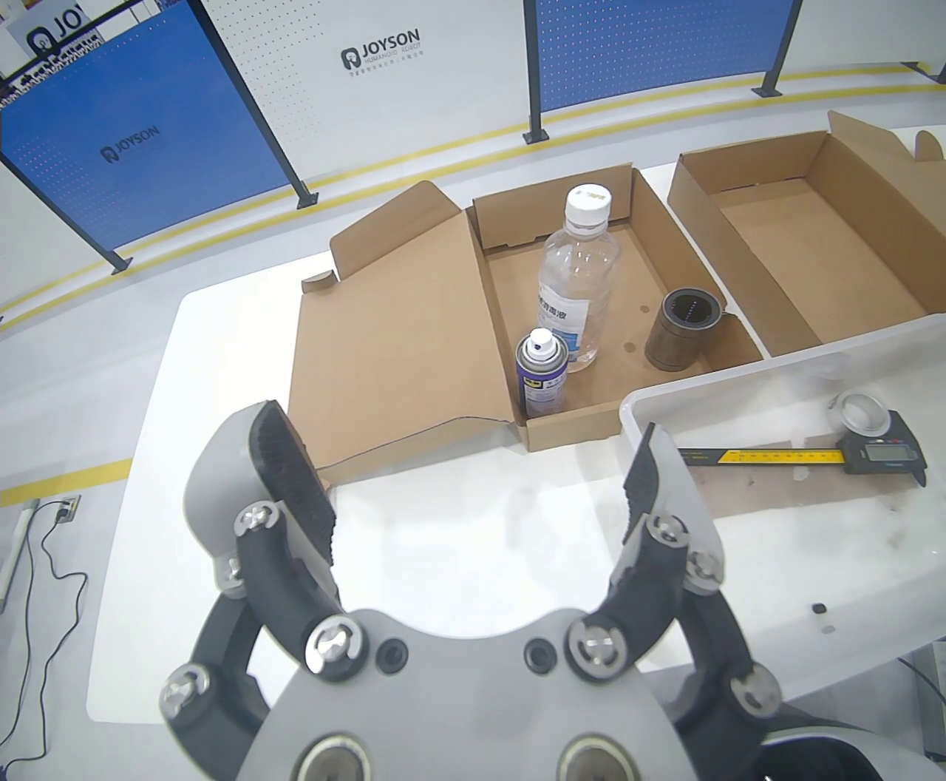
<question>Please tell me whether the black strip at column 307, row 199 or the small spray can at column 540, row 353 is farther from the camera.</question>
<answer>The black strip.</answer>
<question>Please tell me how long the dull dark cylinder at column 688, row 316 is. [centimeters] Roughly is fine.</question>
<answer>8 cm.</answer>
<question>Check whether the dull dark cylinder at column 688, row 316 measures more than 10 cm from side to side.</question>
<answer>No.</answer>
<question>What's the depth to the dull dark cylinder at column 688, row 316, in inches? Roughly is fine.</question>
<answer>13 in.</answer>
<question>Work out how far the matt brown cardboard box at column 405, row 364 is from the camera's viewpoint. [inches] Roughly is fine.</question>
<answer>15 in.</answer>
